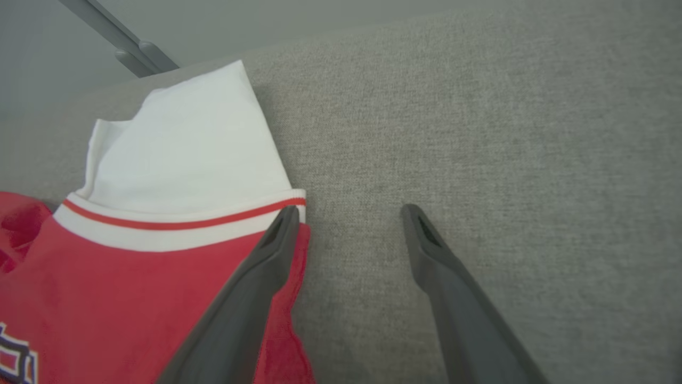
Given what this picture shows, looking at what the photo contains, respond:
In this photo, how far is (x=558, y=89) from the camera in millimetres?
104

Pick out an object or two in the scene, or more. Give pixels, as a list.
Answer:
- striped band [176, 226]

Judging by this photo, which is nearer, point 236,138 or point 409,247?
point 409,247

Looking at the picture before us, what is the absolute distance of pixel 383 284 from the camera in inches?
3.57

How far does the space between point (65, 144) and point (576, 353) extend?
31.5cm

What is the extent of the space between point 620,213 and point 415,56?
0.106 metres

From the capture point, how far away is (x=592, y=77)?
0.103m

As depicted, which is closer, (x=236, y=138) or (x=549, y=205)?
(x=549, y=205)

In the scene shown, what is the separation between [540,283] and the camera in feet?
0.265

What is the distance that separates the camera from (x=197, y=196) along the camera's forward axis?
123 millimetres

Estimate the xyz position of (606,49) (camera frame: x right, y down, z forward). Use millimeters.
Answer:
(115, -62, 108)

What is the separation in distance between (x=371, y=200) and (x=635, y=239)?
0.282 feet

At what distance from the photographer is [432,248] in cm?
7.8

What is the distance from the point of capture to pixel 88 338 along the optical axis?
105mm

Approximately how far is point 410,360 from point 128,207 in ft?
0.473

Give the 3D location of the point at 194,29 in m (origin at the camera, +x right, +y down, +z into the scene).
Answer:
(-0.272, -0.299, 0.473)

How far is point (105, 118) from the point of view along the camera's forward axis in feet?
0.634

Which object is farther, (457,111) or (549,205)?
(457,111)
